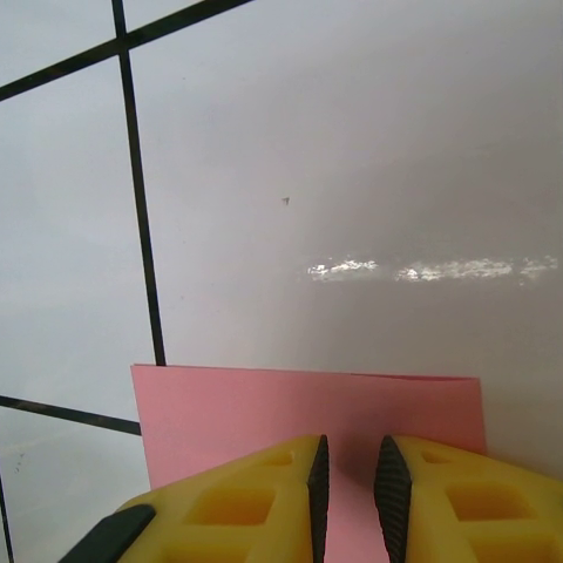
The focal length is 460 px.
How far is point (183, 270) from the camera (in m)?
0.112
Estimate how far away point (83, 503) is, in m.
0.148
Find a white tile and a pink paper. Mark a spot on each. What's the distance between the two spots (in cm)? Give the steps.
White tile: at (60, 282), depth ≈ 13.7 cm
Pink paper: at (205, 416), depth ≈ 11.6 cm
Difference across the image ≈ 6.1 cm
Depth difference = 13.7 - 11.6 = 2.1 cm
Total distance = √(difference across the image² + depth difference²) = √(6.1² + 2.1²) = 6.5 cm
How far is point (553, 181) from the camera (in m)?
0.072
